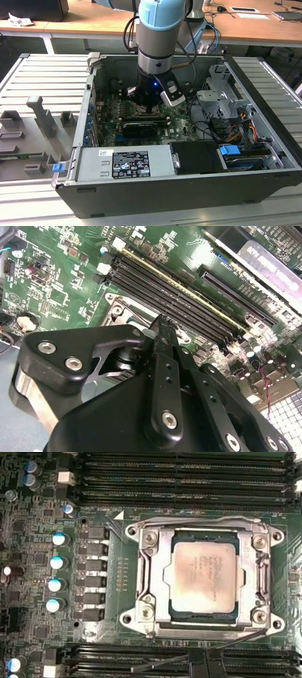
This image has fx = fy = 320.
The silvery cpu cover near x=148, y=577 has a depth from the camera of 20 centimeters.
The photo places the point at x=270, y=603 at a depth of 19 centimeters.
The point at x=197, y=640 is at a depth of 20 centimeters.
